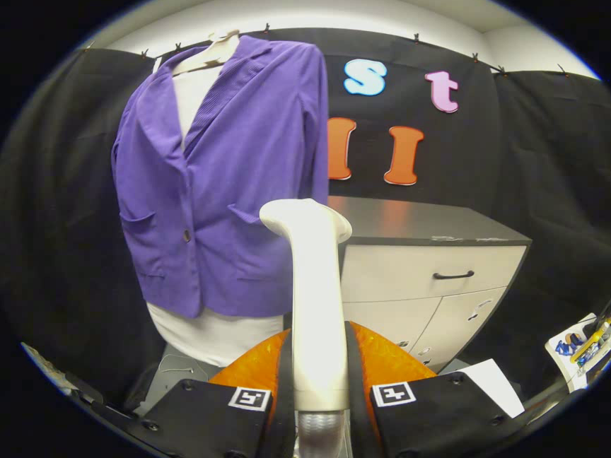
Of point (346,102) and the purple jacket at pixel (224,184), the more distant from the viewpoint is point (346,102).
Of point (457,300) and the steamer at pixel (312,290), the more distant from the viewpoint is point (457,300).
Of point (374,336) and point (380,164), the more distant from the viewpoint is point (380,164).
Of point (505,193) and point (362,205), the more distant from the viewpoint is point (505,193).
The z-distance from the camera to point (317,331) is 0.106 m.
The 3D distance between the steamer at pixel (312,290) and the purple jacket at pixel (224,184) comes to 0.294 m.
Point (457,300) and point (317,331) are 0.559 m apart.
